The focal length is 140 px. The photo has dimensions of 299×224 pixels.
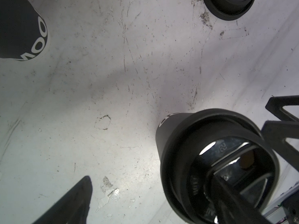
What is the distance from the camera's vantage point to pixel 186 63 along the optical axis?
20.9 cm

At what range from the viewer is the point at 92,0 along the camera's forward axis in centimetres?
18.4

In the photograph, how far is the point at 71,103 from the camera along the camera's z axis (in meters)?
0.194

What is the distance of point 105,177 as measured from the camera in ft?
0.688

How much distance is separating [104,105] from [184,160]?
0.475ft

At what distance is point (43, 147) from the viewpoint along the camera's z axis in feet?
0.640

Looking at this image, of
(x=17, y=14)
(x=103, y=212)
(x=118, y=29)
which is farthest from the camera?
(x=103, y=212)

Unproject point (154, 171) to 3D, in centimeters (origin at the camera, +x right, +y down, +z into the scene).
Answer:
(0.8, 8.7, 21.8)

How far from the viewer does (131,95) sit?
7.99 inches

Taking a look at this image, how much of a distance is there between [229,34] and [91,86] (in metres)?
0.226

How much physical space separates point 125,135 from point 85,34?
143 mm

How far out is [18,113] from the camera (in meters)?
0.187

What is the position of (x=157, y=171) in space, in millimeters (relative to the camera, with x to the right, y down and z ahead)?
(12, 88, 219)

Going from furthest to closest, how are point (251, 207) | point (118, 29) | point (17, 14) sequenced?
1. point (118, 29)
2. point (17, 14)
3. point (251, 207)

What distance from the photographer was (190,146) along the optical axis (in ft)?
0.306

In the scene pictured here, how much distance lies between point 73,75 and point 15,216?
200mm

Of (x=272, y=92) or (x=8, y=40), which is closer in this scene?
(x=8, y=40)

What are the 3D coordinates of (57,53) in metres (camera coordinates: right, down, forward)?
(-0.124, -0.074, 0.186)

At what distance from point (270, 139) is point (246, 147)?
1.68 inches

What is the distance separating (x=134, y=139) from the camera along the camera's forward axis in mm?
210

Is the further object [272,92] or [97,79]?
[272,92]

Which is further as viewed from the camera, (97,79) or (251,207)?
(97,79)

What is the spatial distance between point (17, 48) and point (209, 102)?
24.8 cm
